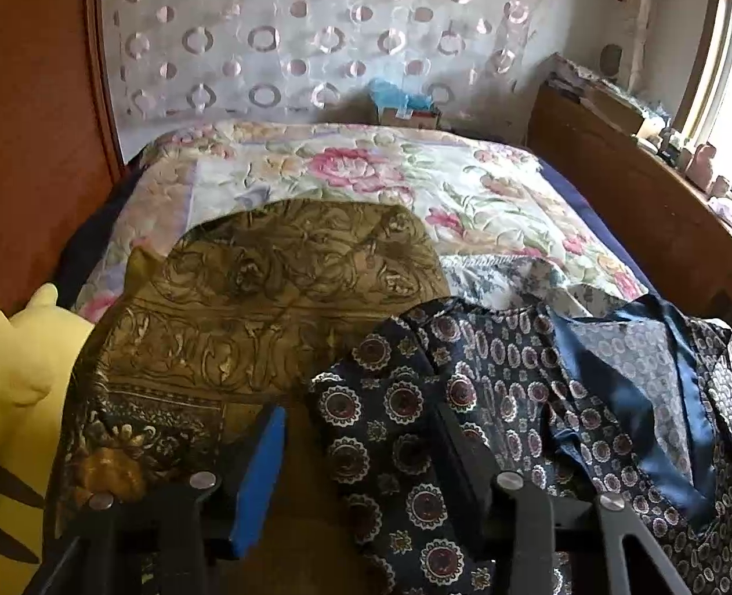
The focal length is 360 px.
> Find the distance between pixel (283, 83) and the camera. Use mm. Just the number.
1595
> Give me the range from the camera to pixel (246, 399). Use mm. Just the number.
131
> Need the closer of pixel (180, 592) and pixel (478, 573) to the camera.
pixel (180, 592)
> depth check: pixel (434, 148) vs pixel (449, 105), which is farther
pixel (449, 105)
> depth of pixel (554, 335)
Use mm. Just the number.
232
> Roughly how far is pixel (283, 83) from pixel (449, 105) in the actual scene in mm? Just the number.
917
